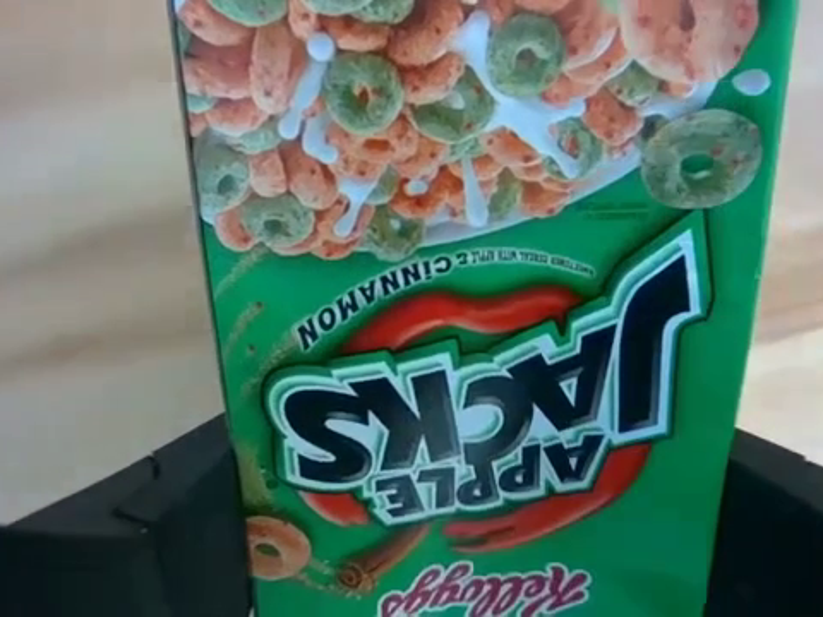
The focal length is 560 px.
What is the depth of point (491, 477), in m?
0.07
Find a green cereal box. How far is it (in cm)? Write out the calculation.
Position in the image: (482, 163)
Edge pixels: (213, 308), (753, 308)
Apparent span = 753 − 213 = 540 px
Real span ≈ 6.7 cm
Distance from the camera = focal length × real span / apparent span = 560 × 6.7 / 540 = 6.9 cm
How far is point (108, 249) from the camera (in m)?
0.14
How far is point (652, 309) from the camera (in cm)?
6.8
